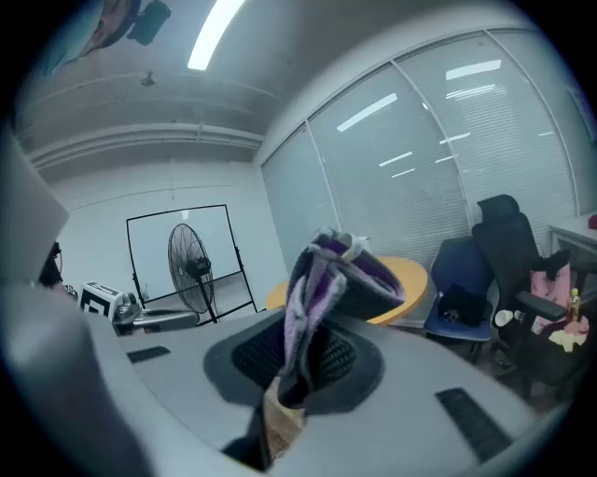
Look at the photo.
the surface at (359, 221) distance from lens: 1.2 m.
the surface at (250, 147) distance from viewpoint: 2.0 m.
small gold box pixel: Small gold box not visible.
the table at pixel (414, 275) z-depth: 0.6 m.
